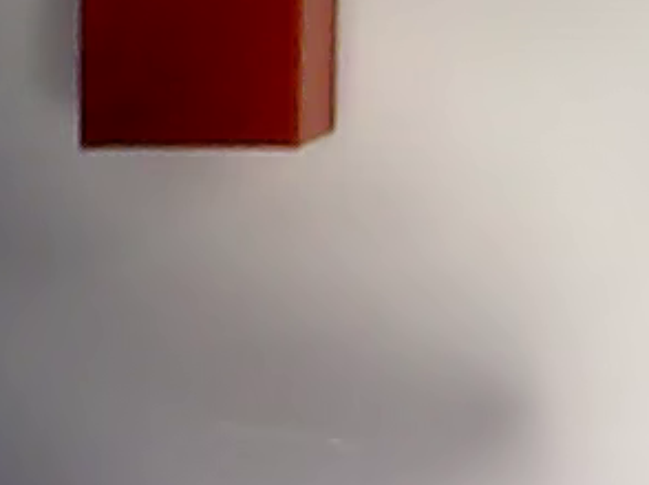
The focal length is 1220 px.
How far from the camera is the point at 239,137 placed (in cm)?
11.1

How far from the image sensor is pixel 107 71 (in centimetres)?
11.1

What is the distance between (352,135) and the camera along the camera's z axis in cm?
13.4

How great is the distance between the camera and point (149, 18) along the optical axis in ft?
0.361

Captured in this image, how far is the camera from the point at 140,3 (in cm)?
11.0

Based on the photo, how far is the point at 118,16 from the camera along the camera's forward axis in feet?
0.363

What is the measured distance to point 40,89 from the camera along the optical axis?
135 mm

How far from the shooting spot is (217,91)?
110 mm
